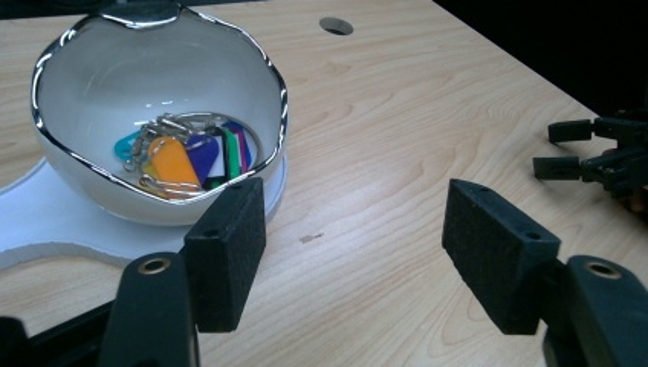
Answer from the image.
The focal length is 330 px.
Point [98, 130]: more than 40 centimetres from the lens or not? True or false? false
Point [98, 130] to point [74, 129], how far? 2.2 centimetres
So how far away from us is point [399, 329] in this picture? 22.2 centimetres
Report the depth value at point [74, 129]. 19.5 centimetres
